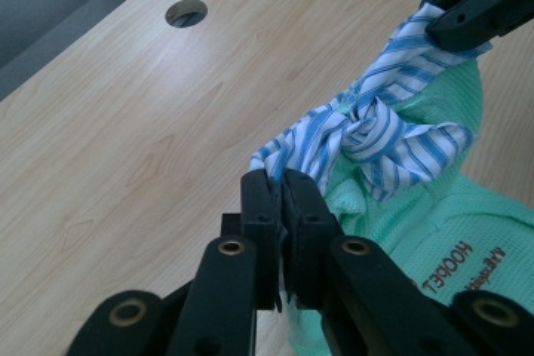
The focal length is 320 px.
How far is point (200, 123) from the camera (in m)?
0.29
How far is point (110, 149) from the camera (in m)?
0.29
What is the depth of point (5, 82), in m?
1.12
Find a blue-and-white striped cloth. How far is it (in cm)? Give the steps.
Position in the image: (401, 152)
Endpoints: (351, 85), (433, 179)
Span in pixels = sqrt((433 - 351)^2 + (179 - 85)^2) = 125 px
True span: about 4.3 cm
Depth = focal length * true span / span in pixels = 320 * 4.3 / 125 = 11.0 cm
